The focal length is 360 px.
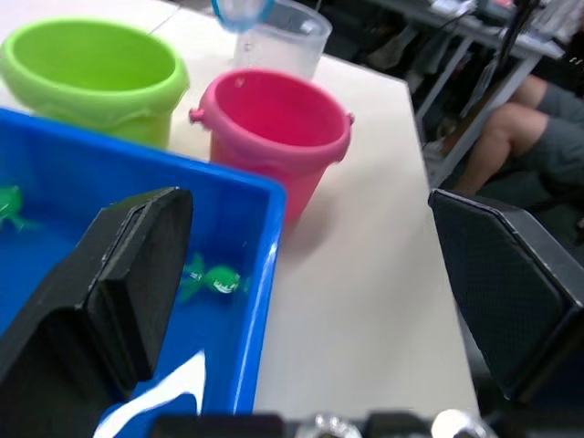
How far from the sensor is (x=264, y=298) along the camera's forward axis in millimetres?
178

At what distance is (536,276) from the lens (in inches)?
2.39

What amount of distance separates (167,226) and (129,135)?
0.192 m

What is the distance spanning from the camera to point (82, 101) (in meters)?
0.221

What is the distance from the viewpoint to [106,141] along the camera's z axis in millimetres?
219

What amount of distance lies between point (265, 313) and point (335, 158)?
0.426 ft

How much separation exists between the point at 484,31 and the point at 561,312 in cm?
123.3

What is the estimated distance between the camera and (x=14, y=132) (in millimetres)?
214

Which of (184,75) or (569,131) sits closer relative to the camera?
(184,75)

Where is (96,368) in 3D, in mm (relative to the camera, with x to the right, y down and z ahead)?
(-33, 26, 61)

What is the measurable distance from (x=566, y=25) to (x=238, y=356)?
4.850 ft

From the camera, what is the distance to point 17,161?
0.736ft

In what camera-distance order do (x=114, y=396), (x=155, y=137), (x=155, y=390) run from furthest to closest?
(x=155, y=137)
(x=155, y=390)
(x=114, y=396)

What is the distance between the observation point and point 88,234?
6.5 cm

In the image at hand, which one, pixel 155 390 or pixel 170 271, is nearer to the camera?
pixel 170 271

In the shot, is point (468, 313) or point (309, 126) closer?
point (468, 313)

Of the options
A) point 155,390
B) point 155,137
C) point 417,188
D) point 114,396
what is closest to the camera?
point 114,396

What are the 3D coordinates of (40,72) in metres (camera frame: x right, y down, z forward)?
(-0.181, -0.103, 0.259)

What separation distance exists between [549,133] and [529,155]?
7.8 cm

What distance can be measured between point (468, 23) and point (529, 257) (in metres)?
1.213

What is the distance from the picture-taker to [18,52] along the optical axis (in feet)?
0.784

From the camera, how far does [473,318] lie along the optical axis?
0.077 meters

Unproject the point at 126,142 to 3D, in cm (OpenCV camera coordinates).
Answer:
(-10.1, -4.4, 22.2)
